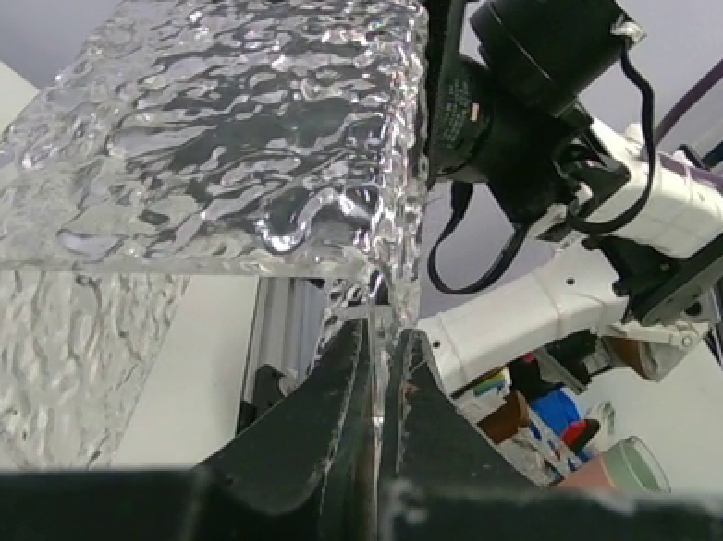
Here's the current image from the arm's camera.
* **depth of the point at column 513, row 104:** 32.2cm
* **depth margin the point at column 346, row 65 over the point at column 21, row 259:** 3.7cm
* **Distance (the point at column 594, row 346, the point at column 24, row 21):** 130.3cm
* **the point at column 195, row 242 distance from viewpoint:** 11.1cm
* **depth difference (the point at column 594, row 346 farther than the point at column 24, row 21):** 90.1cm
